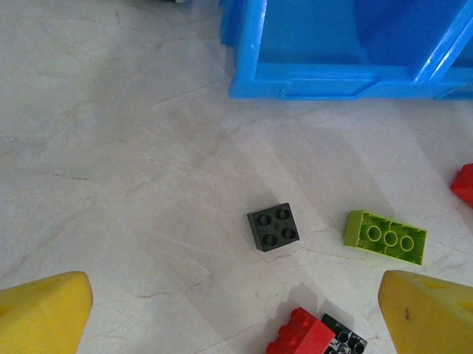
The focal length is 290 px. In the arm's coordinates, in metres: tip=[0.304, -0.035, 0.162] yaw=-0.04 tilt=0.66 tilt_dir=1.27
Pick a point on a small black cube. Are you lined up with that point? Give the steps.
Small black cube: at (273, 225)
Going straight down, the gripper lands at: (198, 254)
Error right in the image ≈ 0.057 m
Error up in the image ≈ 0.023 m
Image right, in the arm's axes = (cos(yaw), sin(yaw)) = (cos(-0.04), sin(-0.04)) = (0.999, -0.040)
Image up, in the arm's axes = (-sin(yaw), cos(yaw)) = (0.040, 0.999)
Move = error right · image right + error up · image up = 0.057 · (0.999, -0.040) + 0.023 · (0.040, 0.999) = (0.058, 0.021) m
Target = tip + move = (0.304, -0.035) + (0.058, 0.021) = (0.362, -0.014) m
Length of the move = √(0.058² + 0.021²) = 0.062 m
Lined up (within 0.02 m)? 0.062 ≥ 0.02, so no
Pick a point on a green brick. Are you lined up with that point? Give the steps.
Green brick: at (373, 232)
Going straight down, the gripper lands at: (198, 254)
Error right in the image ≈ 0.146 m
Error up in the image ≈ 0.017 m
Image right, in the arm's axes = (cos(yaw), sin(yaw)) = (cos(-0.04), sin(-0.04)) = (0.999, -0.040)
Image up, in the arm's axes = (-sin(yaw), cos(yaw)) = (0.040, 0.999)
Move = error right · image right + error up · image up = 0.146 · (0.999, -0.040) + 0.017 · (0.040, 0.999) = (0.147, 0.011) m
Target = tip + move = (0.304, -0.035) + (0.147, 0.011) = (0.451, -0.024) m
Length of the move = √(0.147² + 0.011²) = 0.147 m
Lined up (within 0.02 m)? 0.147 ≥ 0.02, so no
